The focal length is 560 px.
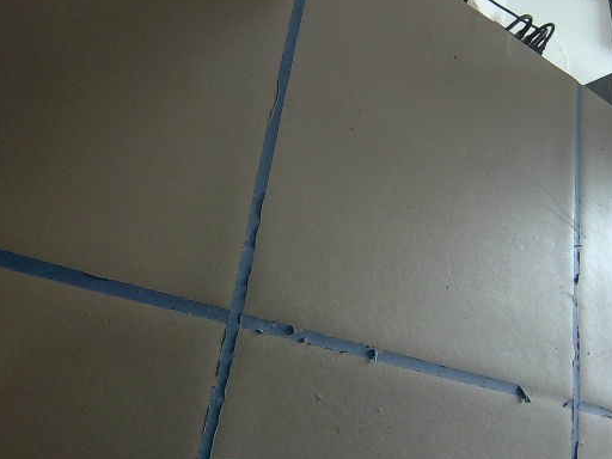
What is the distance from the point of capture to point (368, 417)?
43.6 cm

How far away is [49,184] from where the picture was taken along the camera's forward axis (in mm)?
347

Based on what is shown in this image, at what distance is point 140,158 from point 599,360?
52.8cm

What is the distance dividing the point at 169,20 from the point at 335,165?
17.0 centimetres

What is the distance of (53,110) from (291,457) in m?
0.283

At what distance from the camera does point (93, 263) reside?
35.2cm

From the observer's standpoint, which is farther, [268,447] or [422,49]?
[422,49]

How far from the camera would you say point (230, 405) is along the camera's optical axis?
38.0cm

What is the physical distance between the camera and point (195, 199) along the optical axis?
0.395 meters

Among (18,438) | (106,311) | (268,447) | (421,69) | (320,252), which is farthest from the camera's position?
(421,69)

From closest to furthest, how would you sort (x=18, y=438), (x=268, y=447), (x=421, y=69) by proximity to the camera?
(x=18, y=438) < (x=268, y=447) < (x=421, y=69)

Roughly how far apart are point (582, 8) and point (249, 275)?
832 mm

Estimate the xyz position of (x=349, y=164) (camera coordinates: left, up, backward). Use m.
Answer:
(-0.037, 0.056, -0.474)

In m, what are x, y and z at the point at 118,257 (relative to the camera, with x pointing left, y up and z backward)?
(0.120, -0.018, -0.361)

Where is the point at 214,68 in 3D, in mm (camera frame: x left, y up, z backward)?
(70, 123, -423)

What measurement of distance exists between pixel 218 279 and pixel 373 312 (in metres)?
0.138

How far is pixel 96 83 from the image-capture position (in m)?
0.374

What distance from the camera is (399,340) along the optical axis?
46.7 centimetres

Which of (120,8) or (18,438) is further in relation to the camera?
(120,8)

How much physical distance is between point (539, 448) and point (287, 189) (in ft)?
1.152

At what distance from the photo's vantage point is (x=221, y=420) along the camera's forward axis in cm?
37.5

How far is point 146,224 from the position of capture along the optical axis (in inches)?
14.71
